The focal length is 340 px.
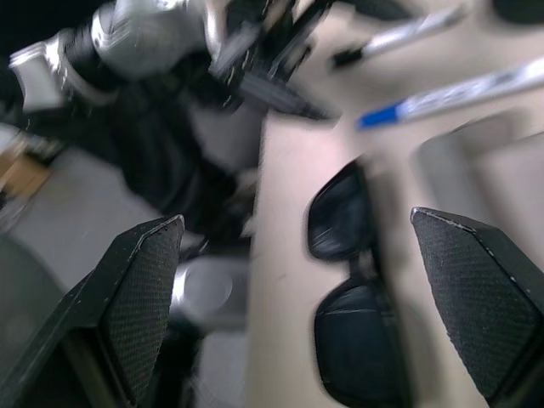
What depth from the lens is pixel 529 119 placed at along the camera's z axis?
0.653 feet

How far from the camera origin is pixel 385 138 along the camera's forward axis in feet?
0.804

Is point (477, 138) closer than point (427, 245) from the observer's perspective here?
No

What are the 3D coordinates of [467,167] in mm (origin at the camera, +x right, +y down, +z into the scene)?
(108, -19, 182)

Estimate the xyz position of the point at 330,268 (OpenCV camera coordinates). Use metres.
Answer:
(0.039, 0.042, 0.215)

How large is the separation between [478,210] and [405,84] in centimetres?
13.5

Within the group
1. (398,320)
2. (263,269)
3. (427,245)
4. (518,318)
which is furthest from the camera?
(263,269)

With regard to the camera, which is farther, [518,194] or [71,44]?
[71,44]

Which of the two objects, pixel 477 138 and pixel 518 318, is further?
pixel 477 138

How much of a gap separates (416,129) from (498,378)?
0.199 m

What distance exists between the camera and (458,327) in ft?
0.261

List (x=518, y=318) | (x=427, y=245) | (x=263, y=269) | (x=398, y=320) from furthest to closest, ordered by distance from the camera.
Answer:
(x=263, y=269) > (x=398, y=320) > (x=427, y=245) > (x=518, y=318)

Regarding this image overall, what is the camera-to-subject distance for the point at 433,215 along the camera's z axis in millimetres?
92

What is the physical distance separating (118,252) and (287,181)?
0.208 m

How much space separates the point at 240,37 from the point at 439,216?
0.169 meters

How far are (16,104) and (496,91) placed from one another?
379mm

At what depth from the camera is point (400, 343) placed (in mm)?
158

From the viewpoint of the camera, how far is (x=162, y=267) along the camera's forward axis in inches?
3.34

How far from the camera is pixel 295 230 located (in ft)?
0.799

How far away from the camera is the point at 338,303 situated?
0.188 m

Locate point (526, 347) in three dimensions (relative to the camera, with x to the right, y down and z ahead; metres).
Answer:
(0.045, 0.026, 0.059)

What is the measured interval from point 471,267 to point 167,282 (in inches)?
2.88

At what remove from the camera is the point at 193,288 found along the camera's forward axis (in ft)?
1.249
